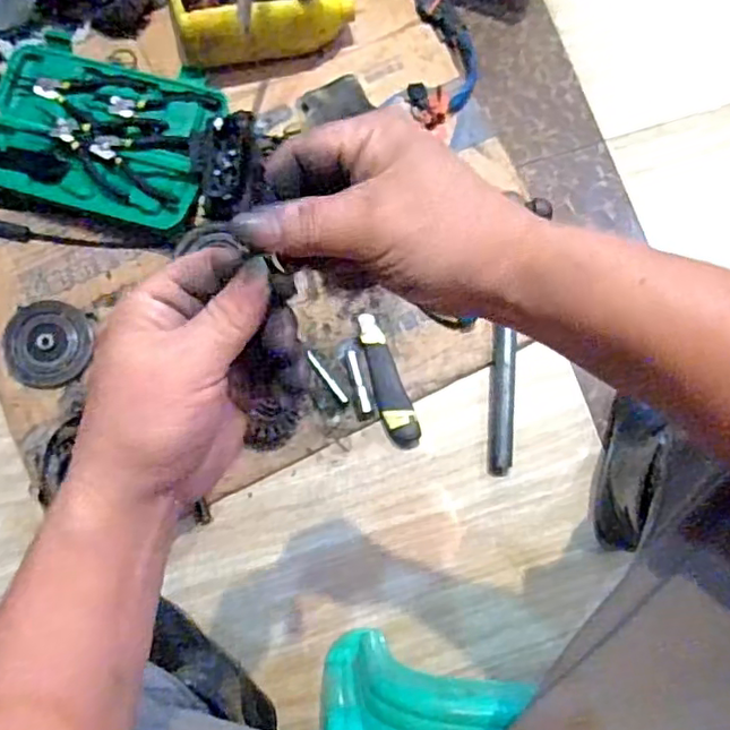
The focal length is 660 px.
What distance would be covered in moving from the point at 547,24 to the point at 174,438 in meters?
0.871

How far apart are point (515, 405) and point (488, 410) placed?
0.032 m

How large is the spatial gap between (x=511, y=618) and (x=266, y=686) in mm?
283

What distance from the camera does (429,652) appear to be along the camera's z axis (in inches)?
28.65

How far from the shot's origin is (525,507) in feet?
2.530

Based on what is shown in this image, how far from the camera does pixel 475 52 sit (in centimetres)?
92.3

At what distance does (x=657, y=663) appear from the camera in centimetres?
36.4

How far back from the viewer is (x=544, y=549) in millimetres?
762

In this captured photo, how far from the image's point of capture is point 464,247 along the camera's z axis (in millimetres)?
266

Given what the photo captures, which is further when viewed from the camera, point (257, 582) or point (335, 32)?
point (335, 32)

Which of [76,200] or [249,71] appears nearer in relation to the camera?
[76,200]

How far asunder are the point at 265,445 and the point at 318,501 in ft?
0.301

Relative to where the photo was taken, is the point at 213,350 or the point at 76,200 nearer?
the point at 213,350

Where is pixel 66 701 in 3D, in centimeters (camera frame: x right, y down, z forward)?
(-11.6, 13.1, 26.0)

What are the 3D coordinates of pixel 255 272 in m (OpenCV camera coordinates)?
(-0.046, -0.039, 0.283)

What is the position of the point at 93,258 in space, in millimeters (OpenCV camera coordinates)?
(-343, -134, 855)

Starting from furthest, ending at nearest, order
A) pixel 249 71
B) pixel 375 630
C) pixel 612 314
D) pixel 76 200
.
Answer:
pixel 249 71 → pixel 76 200 → pixel 375 630 → pixel 612 314

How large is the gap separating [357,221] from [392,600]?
59.0cm

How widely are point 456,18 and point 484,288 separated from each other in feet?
2.631

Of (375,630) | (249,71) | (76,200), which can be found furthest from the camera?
(249,71)

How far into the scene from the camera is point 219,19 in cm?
80.9

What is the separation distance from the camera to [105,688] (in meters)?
0.272

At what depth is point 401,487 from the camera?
0.788 m
